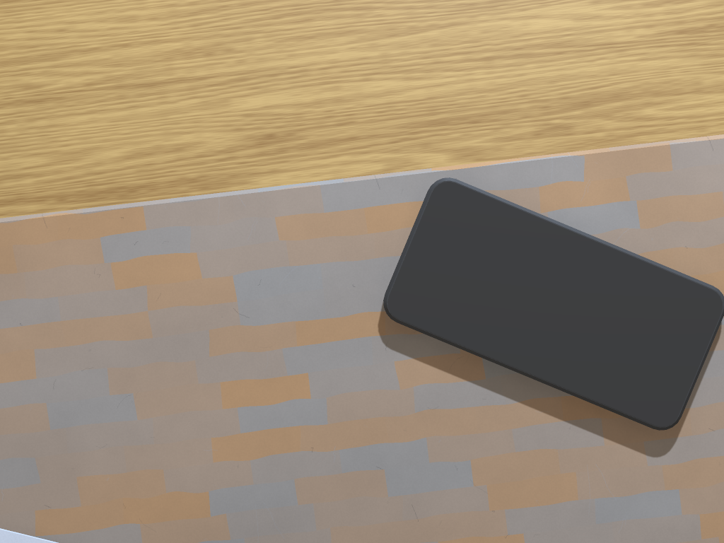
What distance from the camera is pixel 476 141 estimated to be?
1572mm

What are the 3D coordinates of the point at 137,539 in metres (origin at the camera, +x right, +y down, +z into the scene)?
(-0.109, 0.130, 0.765)

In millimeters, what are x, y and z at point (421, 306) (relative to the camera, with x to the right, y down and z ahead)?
(29, 17, 754)

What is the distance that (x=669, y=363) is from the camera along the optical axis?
2.476ft

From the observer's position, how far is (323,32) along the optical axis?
1570 mm

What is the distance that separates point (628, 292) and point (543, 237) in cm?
4.9

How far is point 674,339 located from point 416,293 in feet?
0.41

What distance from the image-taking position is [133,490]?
2.508ft

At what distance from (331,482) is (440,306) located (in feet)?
0.33

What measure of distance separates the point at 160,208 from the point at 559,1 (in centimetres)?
89.2

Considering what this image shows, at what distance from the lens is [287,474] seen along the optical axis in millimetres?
764

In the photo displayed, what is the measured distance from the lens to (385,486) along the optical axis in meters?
0.76

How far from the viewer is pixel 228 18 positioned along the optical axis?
157.0 cm

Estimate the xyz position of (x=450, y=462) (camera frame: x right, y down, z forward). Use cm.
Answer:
(4.3, 9.2, 76.4)

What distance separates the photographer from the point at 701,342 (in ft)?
2.48

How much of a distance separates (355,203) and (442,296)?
2.43 inches

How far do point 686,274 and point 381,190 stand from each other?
15.2cm

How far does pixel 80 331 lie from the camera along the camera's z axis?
30.04 inches
